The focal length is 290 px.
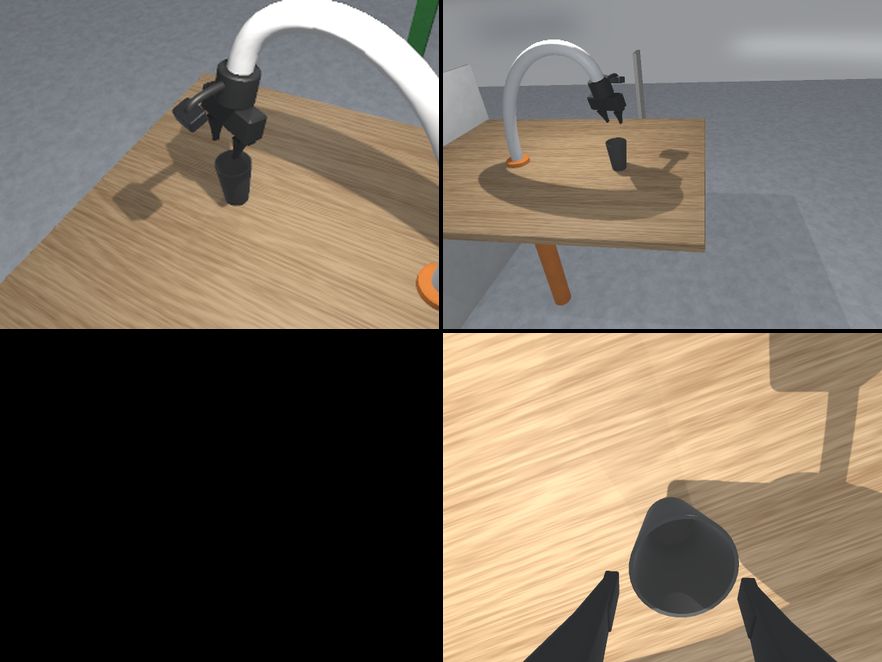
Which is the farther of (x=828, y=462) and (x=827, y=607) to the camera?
(x=827, y=607)

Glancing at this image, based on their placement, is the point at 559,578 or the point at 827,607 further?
the point at 827,607

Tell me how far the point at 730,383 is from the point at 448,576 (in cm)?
35.6

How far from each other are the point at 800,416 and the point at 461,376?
1.087 ft

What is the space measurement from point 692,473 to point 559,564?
0.17 meters

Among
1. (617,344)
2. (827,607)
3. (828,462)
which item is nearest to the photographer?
(617,344)

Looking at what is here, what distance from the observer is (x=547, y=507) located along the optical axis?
30.4 centimetres

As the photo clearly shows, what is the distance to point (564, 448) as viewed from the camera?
0.29m

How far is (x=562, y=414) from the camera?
286 mm

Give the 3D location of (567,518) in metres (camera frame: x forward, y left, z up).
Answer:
(0.308, 0.101, -0.022)

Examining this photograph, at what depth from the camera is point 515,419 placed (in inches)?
11.19

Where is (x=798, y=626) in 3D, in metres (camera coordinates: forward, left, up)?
(0.355, -0.167, -0.158)

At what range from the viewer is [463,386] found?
27.5cm

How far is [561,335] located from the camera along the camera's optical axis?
0.27 m

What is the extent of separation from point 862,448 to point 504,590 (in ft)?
1.37

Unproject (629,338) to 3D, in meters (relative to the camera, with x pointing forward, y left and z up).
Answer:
(0.276, 0.030, 0.149)

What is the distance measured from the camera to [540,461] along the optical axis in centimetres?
29.4

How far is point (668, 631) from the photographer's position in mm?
345

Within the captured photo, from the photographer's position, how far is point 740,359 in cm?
28.6

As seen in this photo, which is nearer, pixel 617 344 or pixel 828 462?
pixel 617 344

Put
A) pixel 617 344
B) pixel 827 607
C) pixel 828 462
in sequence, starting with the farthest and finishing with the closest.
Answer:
pixel 827 607 > pixel 828 462 > pixel 617 344

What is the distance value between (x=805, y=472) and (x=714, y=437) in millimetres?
107

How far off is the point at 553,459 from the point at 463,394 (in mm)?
99
